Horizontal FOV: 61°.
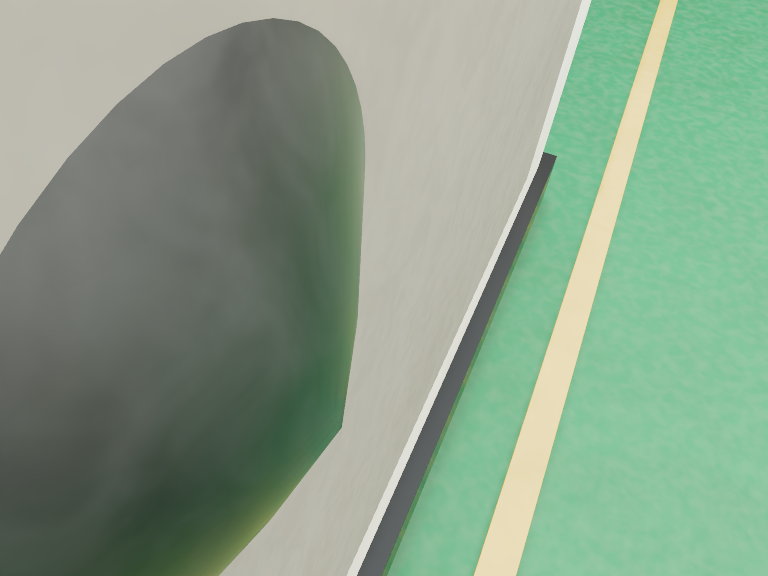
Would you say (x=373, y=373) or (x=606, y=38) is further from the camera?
(x=606, y=38)

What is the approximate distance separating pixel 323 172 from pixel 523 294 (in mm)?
2114

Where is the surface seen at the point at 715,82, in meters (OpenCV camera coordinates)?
(1.737, -1.077, 3.411)

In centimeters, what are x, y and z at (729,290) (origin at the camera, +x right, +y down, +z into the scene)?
(127.6, 0.9, 240.5)

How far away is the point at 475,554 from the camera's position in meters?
1.69

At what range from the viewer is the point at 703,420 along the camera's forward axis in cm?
202.1

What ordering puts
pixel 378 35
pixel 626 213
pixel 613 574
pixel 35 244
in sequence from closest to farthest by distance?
1. pixel 35 244
2. pixel 378 35
3. pixel 613 574
4. pixel 626 213

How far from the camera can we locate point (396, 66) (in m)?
0.38

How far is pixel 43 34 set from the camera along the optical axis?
140mm

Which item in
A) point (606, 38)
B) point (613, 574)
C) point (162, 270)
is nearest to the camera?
point (162, 270)

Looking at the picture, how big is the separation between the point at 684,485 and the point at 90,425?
200.6cm

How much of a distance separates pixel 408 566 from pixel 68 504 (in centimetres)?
162.1

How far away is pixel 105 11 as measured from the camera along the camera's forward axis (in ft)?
0.51

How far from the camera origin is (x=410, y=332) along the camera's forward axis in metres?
0.78

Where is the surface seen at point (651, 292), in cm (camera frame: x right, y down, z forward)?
(97.3, 1.6, 236.7)

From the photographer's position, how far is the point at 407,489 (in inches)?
61.61

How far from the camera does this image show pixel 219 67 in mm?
201

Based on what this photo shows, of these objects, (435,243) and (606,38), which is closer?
(435,243)

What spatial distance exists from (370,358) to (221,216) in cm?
41.3

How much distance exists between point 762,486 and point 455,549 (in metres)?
0.94

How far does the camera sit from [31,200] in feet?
0.50

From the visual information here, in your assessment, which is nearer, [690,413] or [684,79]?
[690,413]

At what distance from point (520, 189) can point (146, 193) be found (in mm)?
1583
